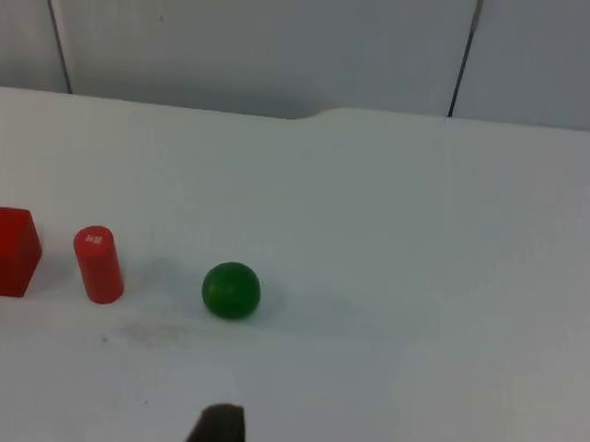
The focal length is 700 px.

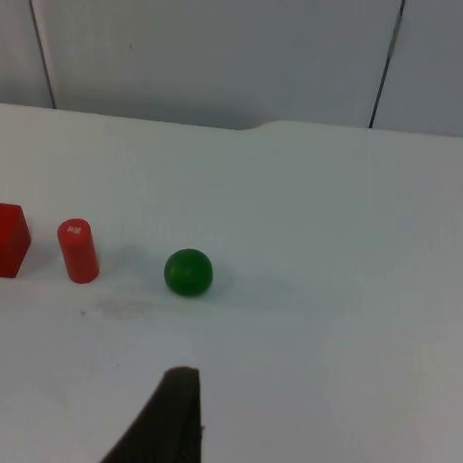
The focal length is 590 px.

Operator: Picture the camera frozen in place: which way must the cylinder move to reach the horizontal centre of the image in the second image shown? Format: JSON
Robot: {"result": "right"}
